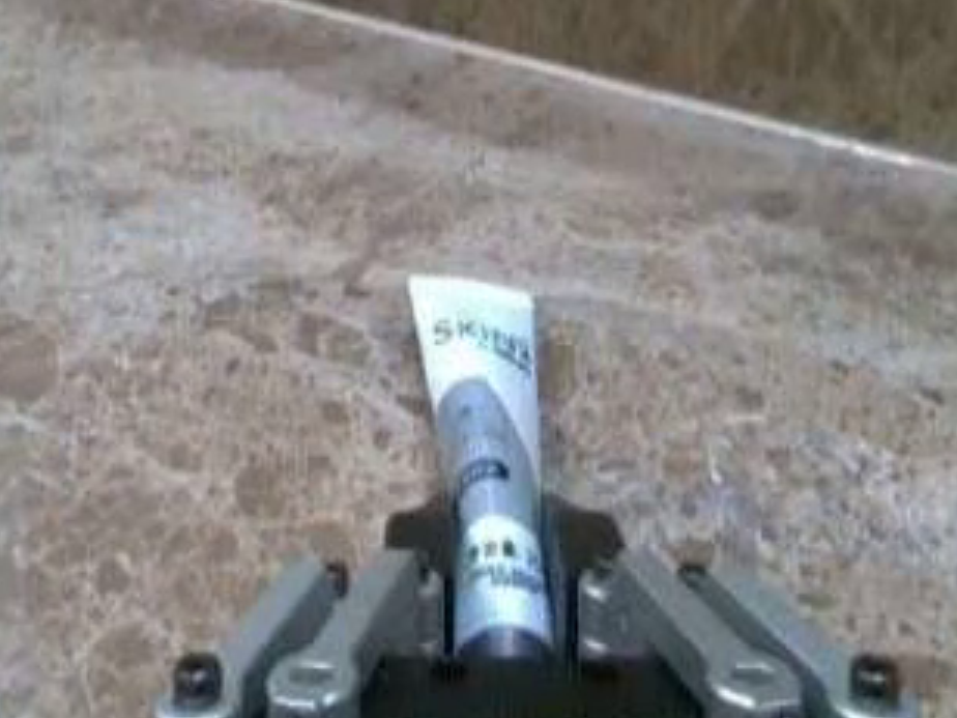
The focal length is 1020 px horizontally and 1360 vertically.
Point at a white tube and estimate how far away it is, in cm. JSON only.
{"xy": [476, 327], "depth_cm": 25.2}
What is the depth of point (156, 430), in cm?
24.9
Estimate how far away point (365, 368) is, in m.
0.267
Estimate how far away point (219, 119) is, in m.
0.358
